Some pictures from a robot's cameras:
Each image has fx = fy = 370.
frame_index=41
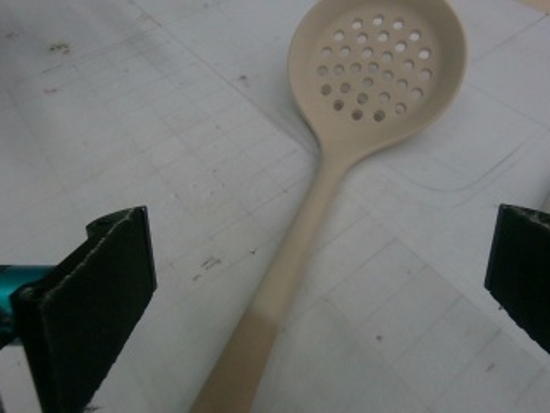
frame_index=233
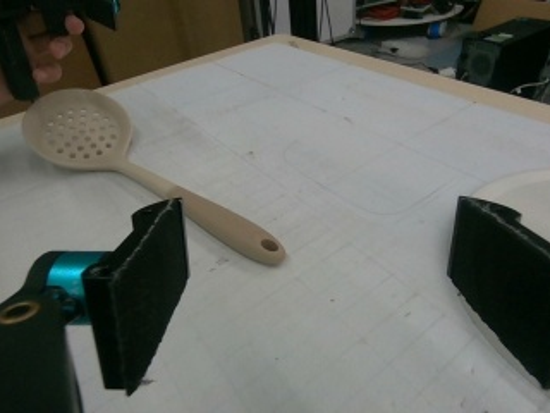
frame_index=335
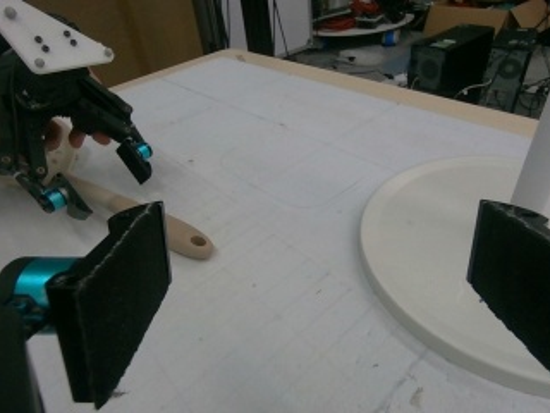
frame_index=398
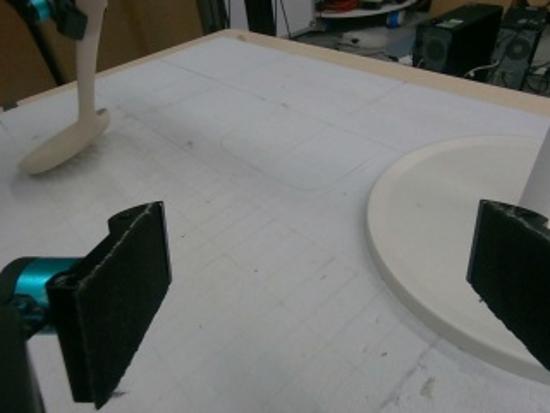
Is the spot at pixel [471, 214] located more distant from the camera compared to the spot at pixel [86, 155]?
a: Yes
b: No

b: No

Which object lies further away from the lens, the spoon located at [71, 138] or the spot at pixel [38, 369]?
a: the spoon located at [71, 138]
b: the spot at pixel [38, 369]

a: the spoon located at [71, 138]

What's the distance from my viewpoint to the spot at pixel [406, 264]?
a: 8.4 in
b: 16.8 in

a: 8.4 in

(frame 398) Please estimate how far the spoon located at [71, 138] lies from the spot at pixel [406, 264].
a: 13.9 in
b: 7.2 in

a: 13.9 in

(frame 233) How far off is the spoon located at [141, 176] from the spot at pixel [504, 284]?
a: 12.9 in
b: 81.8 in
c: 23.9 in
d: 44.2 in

a: 12.9 in

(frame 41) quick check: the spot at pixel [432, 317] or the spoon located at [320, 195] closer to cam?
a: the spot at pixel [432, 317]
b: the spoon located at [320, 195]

a: the spot at pixel [432, 317]

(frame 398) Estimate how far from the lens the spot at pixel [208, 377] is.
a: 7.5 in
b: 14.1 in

a: 7.5 in

